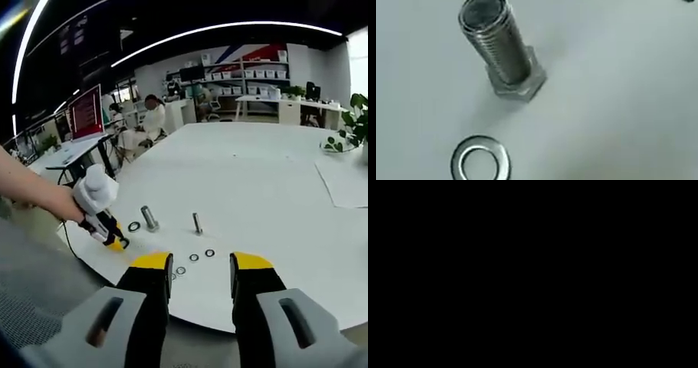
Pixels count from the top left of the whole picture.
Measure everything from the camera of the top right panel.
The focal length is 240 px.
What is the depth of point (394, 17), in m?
0.147
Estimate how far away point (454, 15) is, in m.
0.145
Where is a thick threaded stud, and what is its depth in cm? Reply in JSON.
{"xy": [497, 44], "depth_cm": 8.1}
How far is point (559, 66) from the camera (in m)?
0.138
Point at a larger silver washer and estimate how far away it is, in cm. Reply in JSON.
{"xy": [480, 166], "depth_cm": 12.8}
